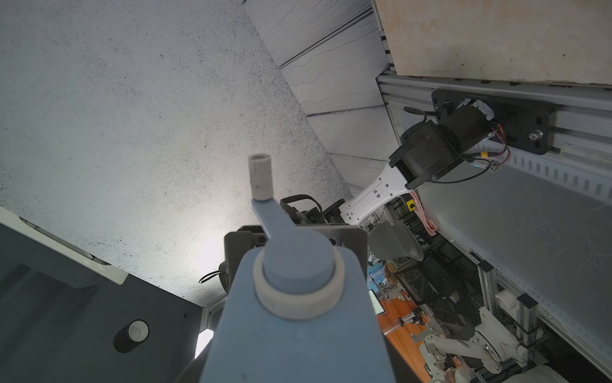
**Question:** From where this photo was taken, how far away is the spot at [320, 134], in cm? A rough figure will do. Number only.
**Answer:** 66

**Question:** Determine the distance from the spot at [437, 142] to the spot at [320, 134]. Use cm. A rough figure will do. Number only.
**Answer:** 36

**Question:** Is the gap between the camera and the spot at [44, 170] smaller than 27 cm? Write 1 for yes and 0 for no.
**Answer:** 0

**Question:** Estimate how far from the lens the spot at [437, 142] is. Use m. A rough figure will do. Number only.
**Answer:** 0.35

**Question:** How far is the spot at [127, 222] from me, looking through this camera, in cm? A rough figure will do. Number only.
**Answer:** 61

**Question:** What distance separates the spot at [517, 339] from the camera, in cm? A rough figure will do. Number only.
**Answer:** 65

